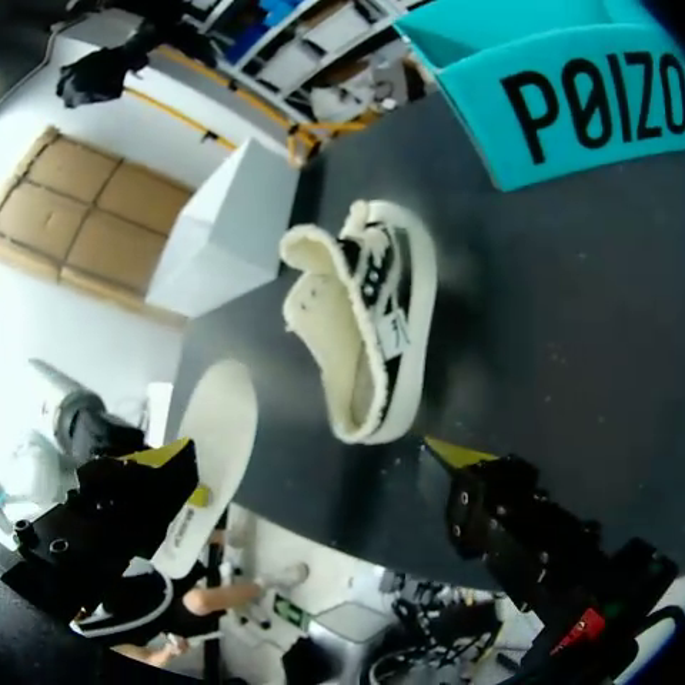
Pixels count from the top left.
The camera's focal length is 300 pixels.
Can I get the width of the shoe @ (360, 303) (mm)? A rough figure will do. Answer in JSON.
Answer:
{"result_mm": 135}
